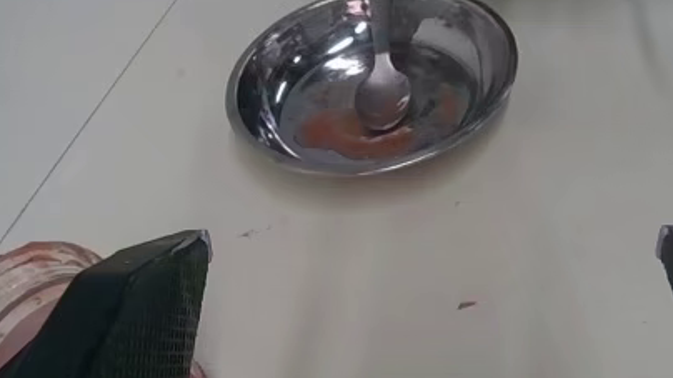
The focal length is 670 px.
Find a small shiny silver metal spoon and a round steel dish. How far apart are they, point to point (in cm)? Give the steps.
Small shiny silver metal spoon: pixel (383, 95), depth ≈ 32.7 cm
Round steel dish: pixel (290, 92), depth ≈ 34.2 cm
Offset in the image plane ≈ 4.8 cm
Depth offset = 34.2 - 32.7 = 1.5 cm
Distance = √(offset in the image plane² + depth offset²) = √(4.8² + 1.5²) = 5.0 cm
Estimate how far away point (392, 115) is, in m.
0.317
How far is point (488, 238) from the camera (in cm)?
26.9
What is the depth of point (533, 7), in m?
0.367
